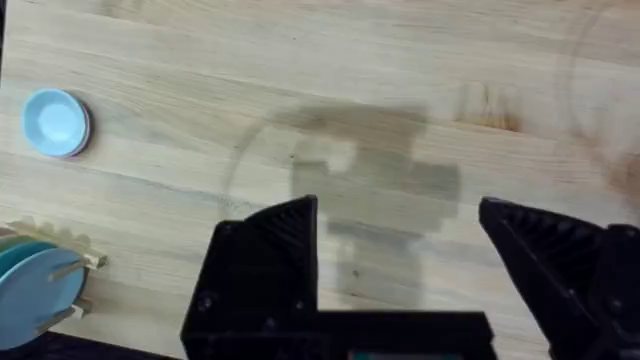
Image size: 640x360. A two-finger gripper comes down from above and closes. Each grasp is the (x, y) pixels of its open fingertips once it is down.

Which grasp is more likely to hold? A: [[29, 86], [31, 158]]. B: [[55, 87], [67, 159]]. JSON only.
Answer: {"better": "B", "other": "slips"}

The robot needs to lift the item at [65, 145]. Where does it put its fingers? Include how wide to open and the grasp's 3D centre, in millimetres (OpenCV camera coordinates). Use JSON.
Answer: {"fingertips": [[60, 159], [63, 87]], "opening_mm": 90, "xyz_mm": [-321, -75, 458]}

